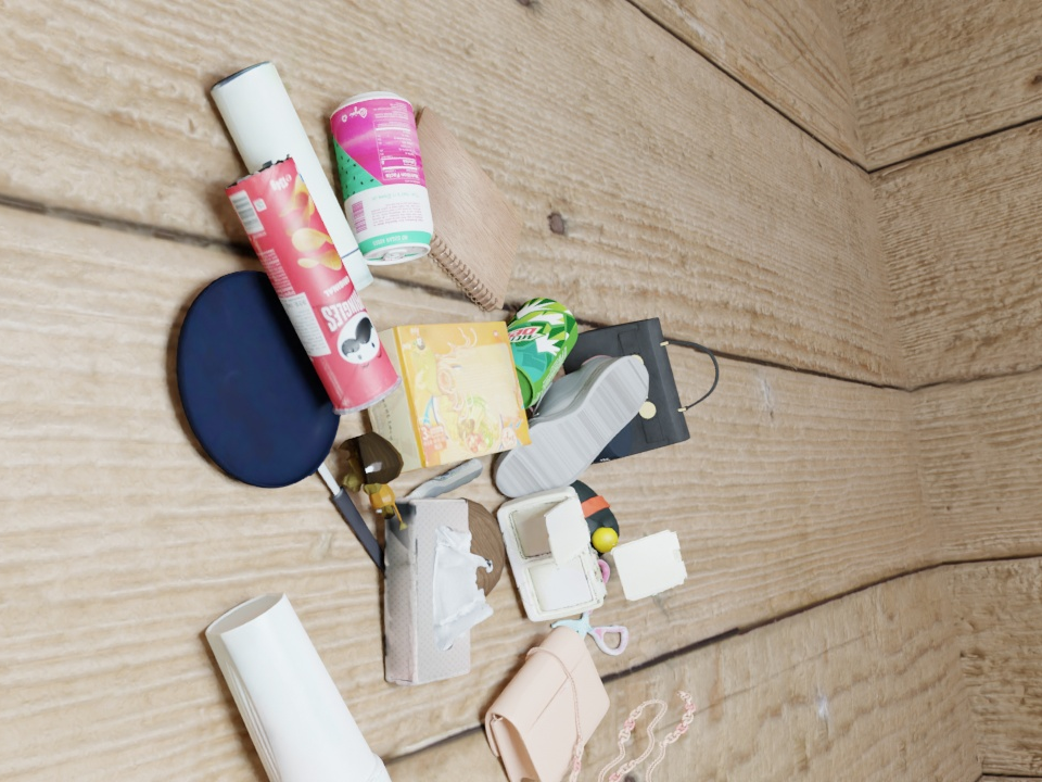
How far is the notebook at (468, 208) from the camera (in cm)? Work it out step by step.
Opposite edges: (423, 108), (499, 309)
Actual size ≈ 26.0 cm
Size in pixels = √((499 - 423)² + (309 - 108)²) = 215 px
Focal length ≈ 1000 px
Depth = focal length × actual size / size in pixels = 1000 × 26.0 / 215 = 120.9 cm
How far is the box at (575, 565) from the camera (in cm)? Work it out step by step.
Opposite edges: (512, 575), (676, 533)
Actual size ≈ 18.7 cm
Size in pixels = √((676 - 512)² + (575 - 533)²) = 169 px
Depth = focal length × actual size / size in pixels = 1000 × 18.7 / 169 = 110.7 cm
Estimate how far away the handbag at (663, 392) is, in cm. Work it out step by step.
Opposite edges: (595, 462), (715, 356)
Actual size ≈ 21.1 cm
Size in pixels = √((715 - 595)² + (462 - 356)²) = 160 px
Depth = focal length × actual size / size in pixels = 1000 × 21.1 / 160 = 131.9 cm
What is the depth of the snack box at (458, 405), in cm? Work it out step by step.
Opposite edges: (366, 410), (525, 411)
Actual size ≈ 16.9 cm
Size in pixels = √((525 - 366)² + (411 - 410)²) = 159 px
Depth = focal length × actual size / size in pixels = 1000 × 16.9 / 159 = 106.3 cm
